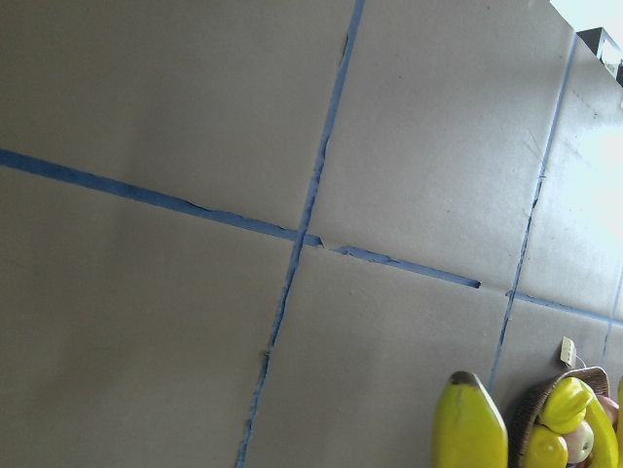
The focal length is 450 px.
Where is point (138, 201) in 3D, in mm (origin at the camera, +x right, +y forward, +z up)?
(-124, 325, 25)

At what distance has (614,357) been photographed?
36.76 inches

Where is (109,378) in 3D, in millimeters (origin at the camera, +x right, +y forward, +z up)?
(-147, 328, -103)

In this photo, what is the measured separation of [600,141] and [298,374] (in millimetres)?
672

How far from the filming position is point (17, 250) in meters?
0.284

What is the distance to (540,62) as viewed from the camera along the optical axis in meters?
0.624

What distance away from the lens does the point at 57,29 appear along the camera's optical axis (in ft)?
0.927

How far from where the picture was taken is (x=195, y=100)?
1.117ft

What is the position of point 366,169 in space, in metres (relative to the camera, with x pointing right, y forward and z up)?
(0.055, 0.453, 0.067)

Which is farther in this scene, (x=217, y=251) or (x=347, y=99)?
(x=347, y=99)

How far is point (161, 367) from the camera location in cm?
35.1

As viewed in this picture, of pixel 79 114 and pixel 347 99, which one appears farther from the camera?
pixel 347 99

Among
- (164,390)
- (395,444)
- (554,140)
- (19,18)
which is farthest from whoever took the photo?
(554,140)

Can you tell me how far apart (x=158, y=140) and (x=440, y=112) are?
12.69 inches

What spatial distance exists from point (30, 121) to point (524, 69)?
57.8 cm

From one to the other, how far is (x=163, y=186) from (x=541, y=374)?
68.8 centimetres

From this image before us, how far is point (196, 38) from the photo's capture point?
33.5 cm

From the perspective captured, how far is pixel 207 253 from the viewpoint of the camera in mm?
362

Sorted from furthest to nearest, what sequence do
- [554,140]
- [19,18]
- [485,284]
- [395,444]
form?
1. [554,140]
2. [485,284]
3. [395,444]
4. [19,18]

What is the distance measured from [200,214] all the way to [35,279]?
0.119m

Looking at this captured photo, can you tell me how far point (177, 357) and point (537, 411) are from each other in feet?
1.790

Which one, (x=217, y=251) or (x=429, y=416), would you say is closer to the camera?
(x=217, y=251)

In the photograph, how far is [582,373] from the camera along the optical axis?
74.5 centimetres
